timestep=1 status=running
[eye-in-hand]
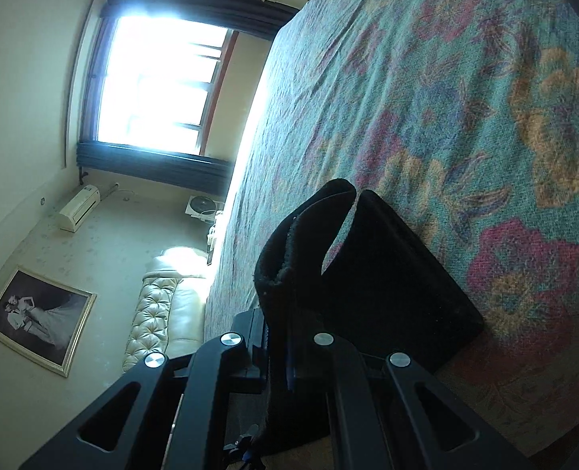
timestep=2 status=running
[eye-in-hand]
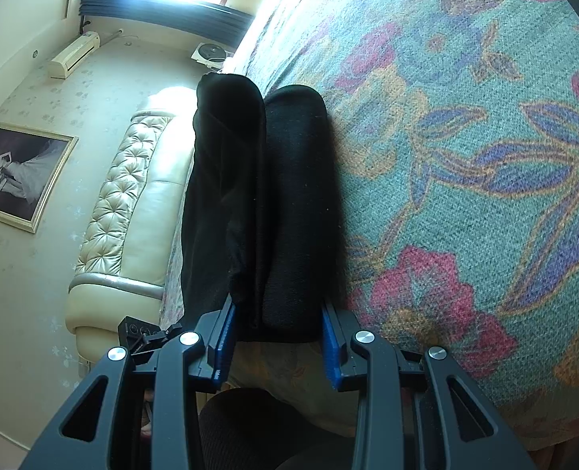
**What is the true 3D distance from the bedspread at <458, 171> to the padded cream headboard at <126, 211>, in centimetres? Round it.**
152

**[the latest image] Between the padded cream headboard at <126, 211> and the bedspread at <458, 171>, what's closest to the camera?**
bedspread

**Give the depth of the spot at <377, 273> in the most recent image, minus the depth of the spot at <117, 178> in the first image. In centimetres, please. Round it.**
-289

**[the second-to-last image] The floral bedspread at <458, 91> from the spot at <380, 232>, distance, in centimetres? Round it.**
11

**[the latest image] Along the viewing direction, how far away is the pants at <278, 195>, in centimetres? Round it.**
13

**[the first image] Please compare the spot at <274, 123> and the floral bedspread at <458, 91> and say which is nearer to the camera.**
floral bedspread at <458, 91>

